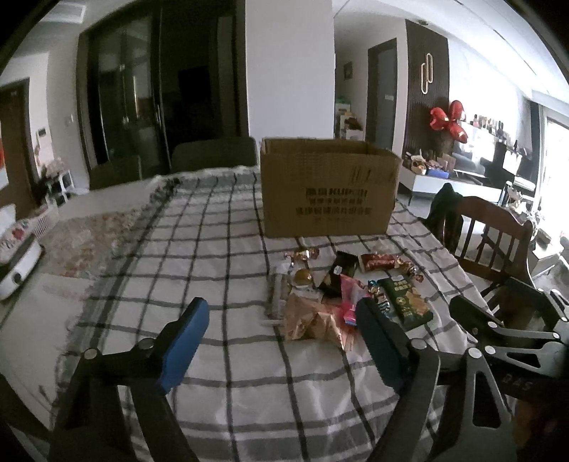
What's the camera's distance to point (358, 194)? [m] roughly 0.34 m
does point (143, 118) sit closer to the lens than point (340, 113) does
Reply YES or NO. YES
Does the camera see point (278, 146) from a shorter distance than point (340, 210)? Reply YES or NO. NO
